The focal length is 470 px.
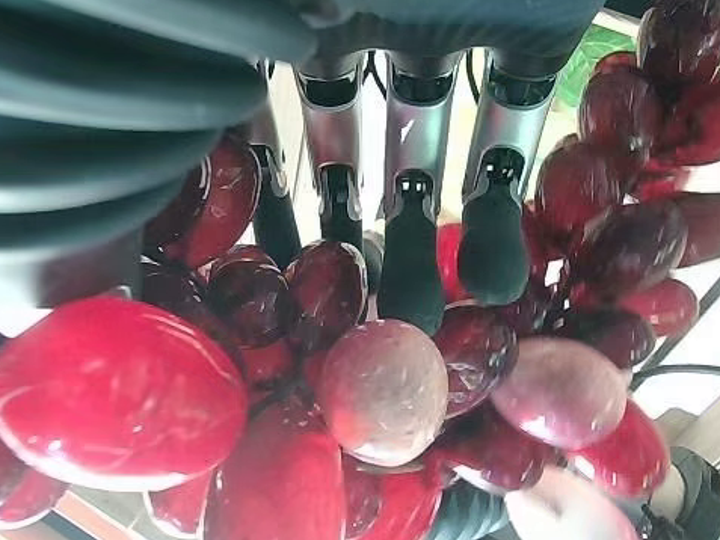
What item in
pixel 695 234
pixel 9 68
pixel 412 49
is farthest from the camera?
pixel 695 234

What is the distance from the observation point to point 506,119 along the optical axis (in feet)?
0.366

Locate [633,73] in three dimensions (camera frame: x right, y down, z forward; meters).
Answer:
(0.066, -0.047, 0.118)

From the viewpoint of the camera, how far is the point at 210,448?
0.068m

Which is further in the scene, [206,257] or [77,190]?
[206,257]

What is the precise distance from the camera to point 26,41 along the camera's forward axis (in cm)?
3.7

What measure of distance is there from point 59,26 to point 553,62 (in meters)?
0.082

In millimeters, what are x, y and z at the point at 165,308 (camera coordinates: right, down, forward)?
(-36, 7, 90)

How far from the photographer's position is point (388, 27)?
74 mm

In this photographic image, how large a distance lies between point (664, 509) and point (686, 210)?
4.10 inches

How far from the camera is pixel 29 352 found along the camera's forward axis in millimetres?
61

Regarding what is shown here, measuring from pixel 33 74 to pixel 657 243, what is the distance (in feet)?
0.378

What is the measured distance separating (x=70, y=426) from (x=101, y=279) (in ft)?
0.064

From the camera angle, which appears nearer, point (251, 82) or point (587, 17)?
point (251, 82)

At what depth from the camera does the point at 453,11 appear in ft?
0.234

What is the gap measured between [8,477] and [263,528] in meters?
0.041

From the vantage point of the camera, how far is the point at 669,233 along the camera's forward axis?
0.354 ft

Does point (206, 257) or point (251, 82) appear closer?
point (251, 82)

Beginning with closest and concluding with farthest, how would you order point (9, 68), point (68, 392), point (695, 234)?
point (9, 68) → point (68, 392) → point (695, 234)

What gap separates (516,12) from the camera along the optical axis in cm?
7.3

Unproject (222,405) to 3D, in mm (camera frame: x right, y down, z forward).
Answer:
(-20, 20, 70)

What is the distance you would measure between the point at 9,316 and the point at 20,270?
1.0cm

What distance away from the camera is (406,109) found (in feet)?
0.414
